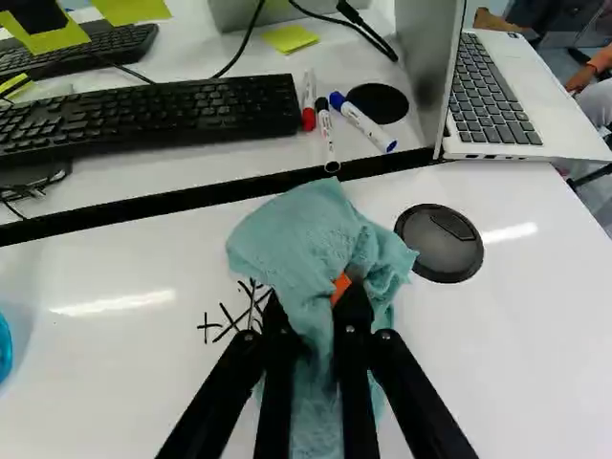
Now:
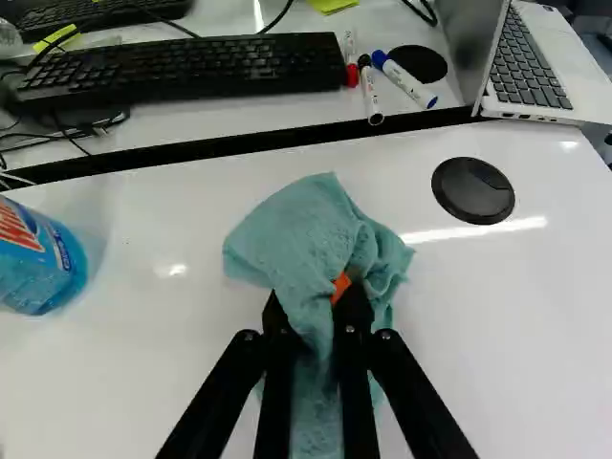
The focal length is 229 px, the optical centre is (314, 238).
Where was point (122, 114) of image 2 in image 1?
[62, 171]
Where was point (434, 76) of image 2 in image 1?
[394, 116]
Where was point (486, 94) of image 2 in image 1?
[447, 134]
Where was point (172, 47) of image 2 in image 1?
[119, 96]
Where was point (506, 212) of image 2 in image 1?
[474, 267]
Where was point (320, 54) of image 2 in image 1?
[275, 99]
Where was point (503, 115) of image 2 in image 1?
[467, 156]
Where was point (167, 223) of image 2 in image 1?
[99, 297]
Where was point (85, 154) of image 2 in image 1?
[20, 218]
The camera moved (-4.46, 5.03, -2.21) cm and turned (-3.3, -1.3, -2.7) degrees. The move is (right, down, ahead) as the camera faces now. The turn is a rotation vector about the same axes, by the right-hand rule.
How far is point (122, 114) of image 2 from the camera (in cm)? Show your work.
Same point in image 1: (62, 171)
Lens distortion: too large to triangulate
Depth: about 28.7 cm
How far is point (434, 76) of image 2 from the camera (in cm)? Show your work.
Same point in image 1: (394, 116)
Lens distortion: small
Without the rotation = (394, 116) rotated by (3.3, 1.3, 2.7) degrees = (409, 102)
Disparity in y = 102 - 76 = 26 px
Pixels from centre = 102 - 238 = -136 px
Depth = (focal length * move down - pixels from centre * move ahead) / disparity = (229 * 5.03 - (-136) * (-2.21)) / 26 = (1151.87 - 300.56) / 26 = 851.31 / 26 = 32.7 cm
